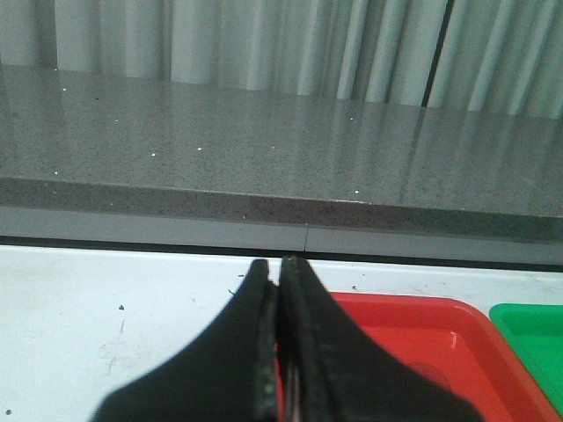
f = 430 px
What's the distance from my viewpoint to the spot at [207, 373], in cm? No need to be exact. The spot at [207, 373] sits about 7 centimeters away.
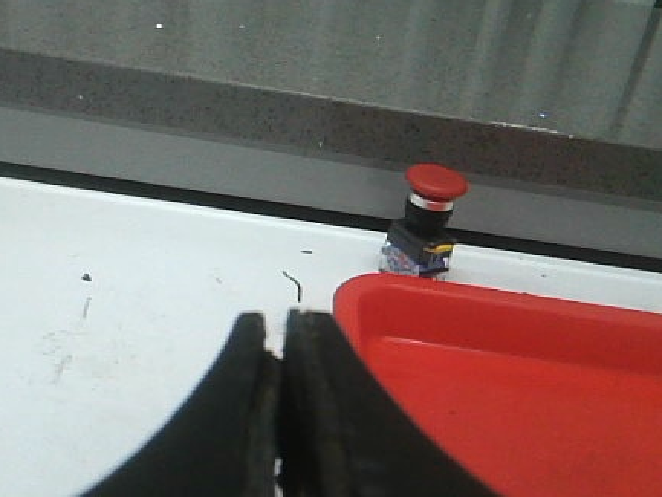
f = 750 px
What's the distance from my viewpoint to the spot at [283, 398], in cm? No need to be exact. The spot at [283, 398] sits about 11 centimeters away.
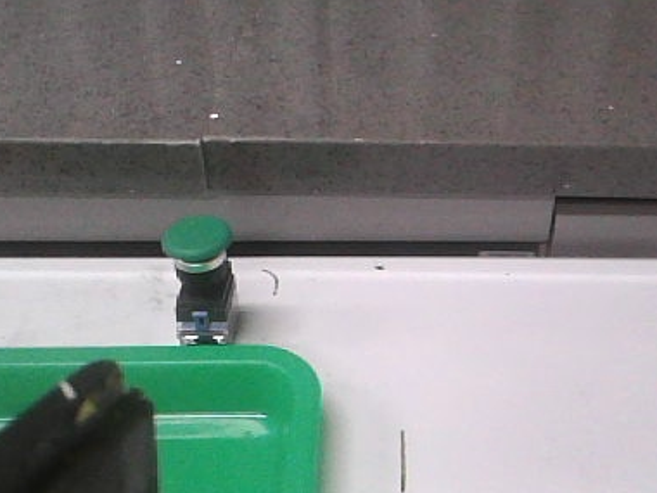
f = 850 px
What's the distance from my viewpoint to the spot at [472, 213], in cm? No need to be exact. The spot at [472, 213] sits about 56 centimeters away.
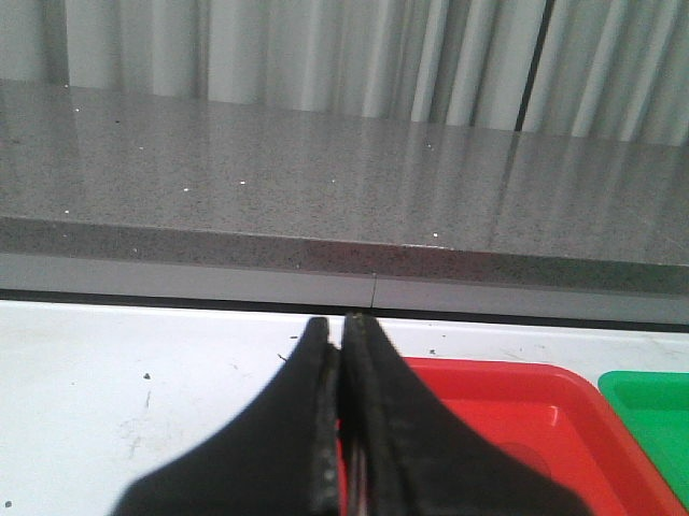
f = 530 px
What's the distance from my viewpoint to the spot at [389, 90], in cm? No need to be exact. The spot at [389, 90] sits about 116 centimeters away.
